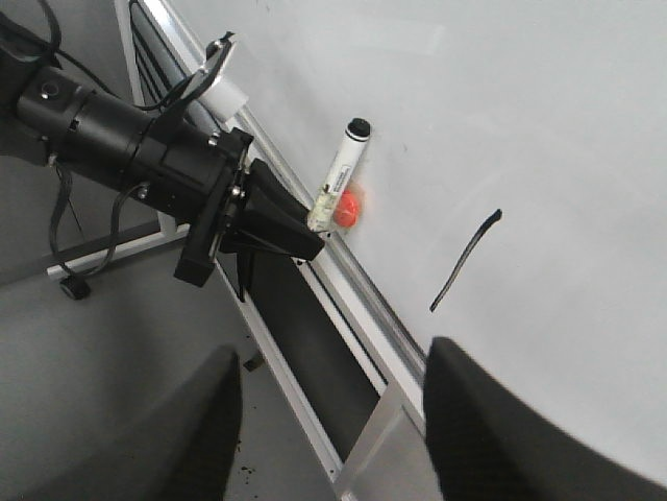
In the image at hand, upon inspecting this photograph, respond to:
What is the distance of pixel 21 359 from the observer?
1165 millimetres

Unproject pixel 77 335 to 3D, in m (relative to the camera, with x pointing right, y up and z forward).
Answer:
(-0.617, -0.227, 1.221)

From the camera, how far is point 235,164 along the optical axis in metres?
0.320

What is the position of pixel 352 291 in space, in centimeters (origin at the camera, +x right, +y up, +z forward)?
(1.3, -4.5, 44.1)

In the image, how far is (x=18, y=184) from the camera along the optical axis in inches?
39.30

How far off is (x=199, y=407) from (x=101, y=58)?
930mm

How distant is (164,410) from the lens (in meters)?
0.082

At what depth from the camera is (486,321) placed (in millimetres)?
283

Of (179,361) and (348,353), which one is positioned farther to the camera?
(179,361)

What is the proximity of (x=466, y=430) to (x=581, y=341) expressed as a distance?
16.8 cm

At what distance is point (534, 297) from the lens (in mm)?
245

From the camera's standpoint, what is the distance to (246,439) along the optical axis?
1117 millimetres

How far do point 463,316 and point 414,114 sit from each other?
0.393 feet

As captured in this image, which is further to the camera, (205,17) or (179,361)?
(179,361)

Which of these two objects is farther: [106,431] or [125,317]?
[125,317]

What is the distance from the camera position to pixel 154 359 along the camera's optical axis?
1.212 meters

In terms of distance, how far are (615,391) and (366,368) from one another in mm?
267
